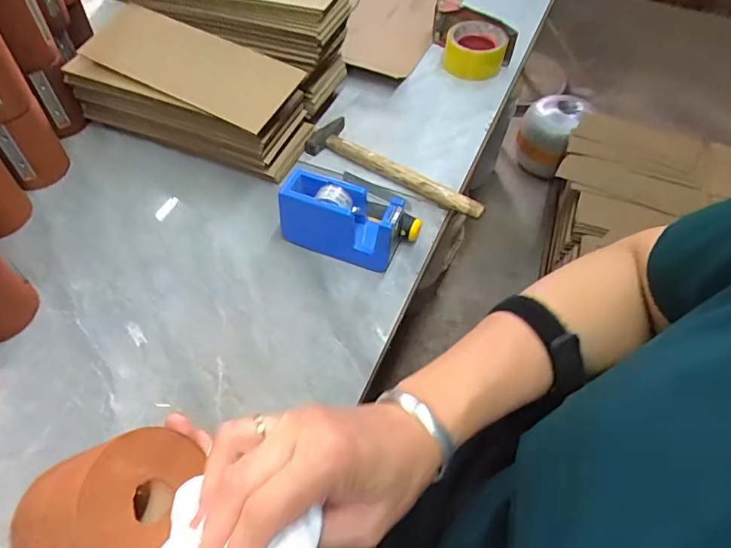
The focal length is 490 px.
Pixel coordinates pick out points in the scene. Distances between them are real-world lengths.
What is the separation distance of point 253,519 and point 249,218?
405mm

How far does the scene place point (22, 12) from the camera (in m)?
0.545

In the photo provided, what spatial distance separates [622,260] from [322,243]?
0.300 m

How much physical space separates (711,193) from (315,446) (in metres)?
1.342

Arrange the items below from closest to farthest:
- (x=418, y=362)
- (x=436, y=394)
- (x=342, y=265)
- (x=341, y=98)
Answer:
(x=436, y=394) < (x=342, y=265) < (x=341, y=98) < (x=418, y=362)

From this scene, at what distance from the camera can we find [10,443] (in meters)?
0.421

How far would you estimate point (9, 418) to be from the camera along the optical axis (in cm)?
43.3

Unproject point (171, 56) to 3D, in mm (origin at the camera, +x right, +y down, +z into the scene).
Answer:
(-250, -279, 617)

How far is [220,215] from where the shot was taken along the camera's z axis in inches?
23.19

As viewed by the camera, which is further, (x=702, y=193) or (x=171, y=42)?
(x=702, y=193)

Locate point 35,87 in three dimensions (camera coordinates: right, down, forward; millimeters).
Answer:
(-422, -238, 599)

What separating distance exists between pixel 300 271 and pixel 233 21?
0.340 meters

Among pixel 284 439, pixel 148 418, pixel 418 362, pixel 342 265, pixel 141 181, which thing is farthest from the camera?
pixel 418 362

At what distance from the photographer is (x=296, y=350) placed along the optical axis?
493 mm

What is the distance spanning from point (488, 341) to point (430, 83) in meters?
0.534

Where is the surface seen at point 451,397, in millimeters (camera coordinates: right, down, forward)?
(52, 77, 310)

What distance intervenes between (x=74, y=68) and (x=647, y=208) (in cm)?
119.6

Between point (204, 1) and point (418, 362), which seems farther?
point (418, 362)

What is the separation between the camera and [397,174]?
62.5cm

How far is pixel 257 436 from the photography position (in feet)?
0.868

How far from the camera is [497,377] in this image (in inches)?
12.41

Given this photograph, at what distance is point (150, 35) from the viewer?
61.5cm
